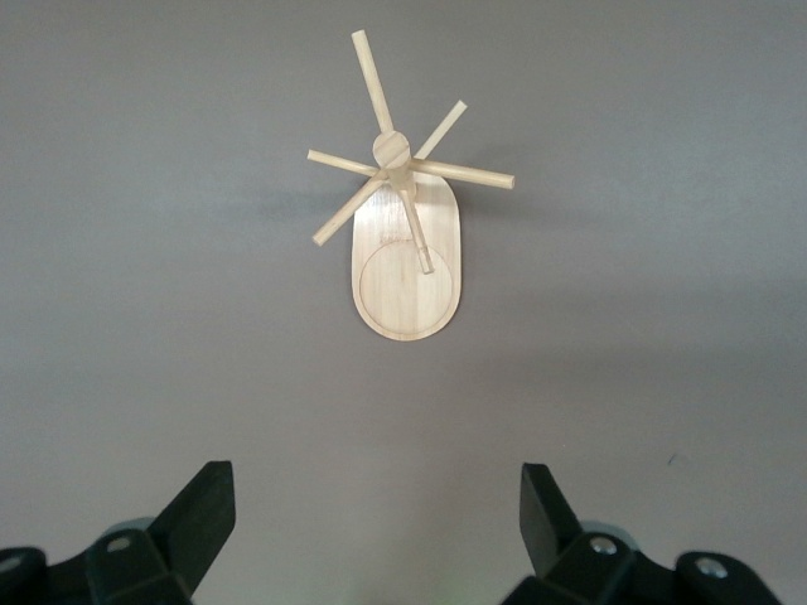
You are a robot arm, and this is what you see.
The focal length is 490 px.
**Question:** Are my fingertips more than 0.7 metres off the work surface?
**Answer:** No

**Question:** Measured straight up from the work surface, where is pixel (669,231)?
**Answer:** 0.000 metres

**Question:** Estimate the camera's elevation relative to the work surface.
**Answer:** 0.627 metres

